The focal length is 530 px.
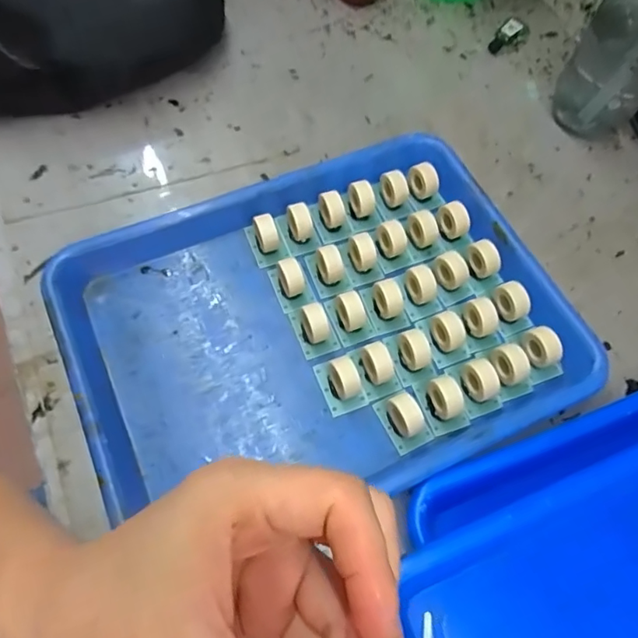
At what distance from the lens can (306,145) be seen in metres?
0.467

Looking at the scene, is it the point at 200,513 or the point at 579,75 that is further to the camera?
the point at 579,75

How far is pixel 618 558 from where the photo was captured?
29.9 centimetres

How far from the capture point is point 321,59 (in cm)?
50.8

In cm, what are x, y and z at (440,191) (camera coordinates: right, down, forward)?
(10.0, -10.5, 43.3)

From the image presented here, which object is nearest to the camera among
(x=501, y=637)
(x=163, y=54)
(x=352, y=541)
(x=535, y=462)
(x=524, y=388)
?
(x=352, y=541)

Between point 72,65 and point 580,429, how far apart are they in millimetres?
465

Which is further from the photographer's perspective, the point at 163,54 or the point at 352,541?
the point at 163,54

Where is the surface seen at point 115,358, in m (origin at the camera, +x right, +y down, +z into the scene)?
(-0.141, 0.027, 0.366)

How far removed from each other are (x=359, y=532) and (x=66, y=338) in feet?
0.897

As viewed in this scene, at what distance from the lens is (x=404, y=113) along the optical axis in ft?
1.588

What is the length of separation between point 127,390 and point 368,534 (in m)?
0.261

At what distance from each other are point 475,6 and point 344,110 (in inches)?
8.57

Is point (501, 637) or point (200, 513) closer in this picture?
point (200, 513)

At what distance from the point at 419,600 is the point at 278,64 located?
46.4cm

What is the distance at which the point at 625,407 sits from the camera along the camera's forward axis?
344 millimetres

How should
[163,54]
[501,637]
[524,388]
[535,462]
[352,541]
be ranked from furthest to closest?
[163,54]
[524,388]
[535,462]
[501,637]
[352,541]

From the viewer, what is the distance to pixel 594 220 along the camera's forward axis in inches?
17.53

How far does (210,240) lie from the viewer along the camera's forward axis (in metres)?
0.410

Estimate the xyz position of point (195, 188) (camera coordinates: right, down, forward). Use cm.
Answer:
(-10.3, -10.9, 44.1)

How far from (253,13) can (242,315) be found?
346 mm

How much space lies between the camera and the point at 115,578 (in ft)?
0.470

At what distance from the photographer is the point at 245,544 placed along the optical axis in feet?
0.480
